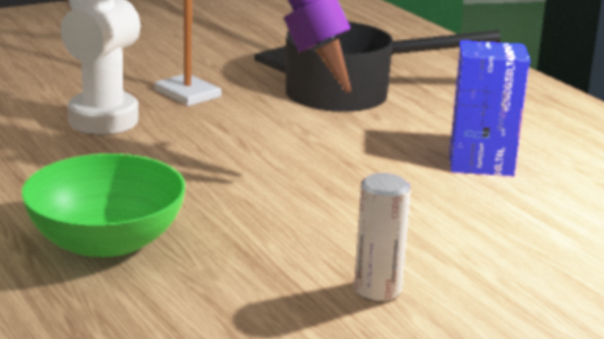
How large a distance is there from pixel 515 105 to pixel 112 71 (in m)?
0.56

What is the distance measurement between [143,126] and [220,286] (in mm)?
458

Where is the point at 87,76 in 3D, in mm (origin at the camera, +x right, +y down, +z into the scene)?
(-304, -132, 1559)

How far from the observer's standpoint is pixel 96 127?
1564mm

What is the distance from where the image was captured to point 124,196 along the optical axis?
1.35m

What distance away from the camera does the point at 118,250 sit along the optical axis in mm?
1229

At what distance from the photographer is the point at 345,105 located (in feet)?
5.53

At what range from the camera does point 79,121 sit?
156.9 cm

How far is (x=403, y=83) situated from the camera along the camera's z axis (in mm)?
1814

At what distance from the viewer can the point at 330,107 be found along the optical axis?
168.7 cm

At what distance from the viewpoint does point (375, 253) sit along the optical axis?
117.2cm

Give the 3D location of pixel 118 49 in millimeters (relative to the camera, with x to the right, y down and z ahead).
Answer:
(-259, -170, 1553)

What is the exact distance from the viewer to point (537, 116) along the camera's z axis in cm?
170.6

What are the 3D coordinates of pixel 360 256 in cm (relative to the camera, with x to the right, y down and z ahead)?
(6.3, 9.4, 118.7)
